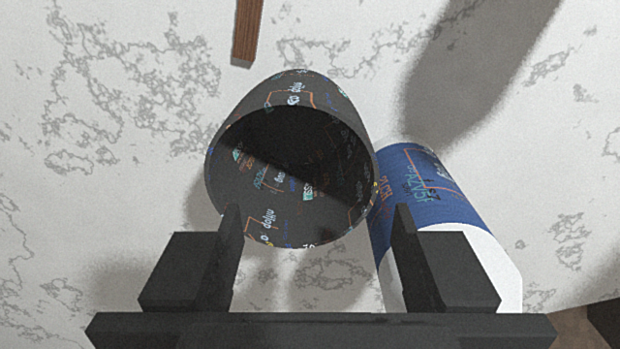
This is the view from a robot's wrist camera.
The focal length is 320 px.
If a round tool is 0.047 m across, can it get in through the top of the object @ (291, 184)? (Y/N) Y
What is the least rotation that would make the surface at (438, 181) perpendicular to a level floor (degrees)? 0°
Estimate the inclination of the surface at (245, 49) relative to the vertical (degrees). 90°
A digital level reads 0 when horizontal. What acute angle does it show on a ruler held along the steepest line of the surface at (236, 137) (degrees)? 85°
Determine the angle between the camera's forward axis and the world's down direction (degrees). 31°
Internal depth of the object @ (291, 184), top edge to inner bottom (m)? 0.085 m
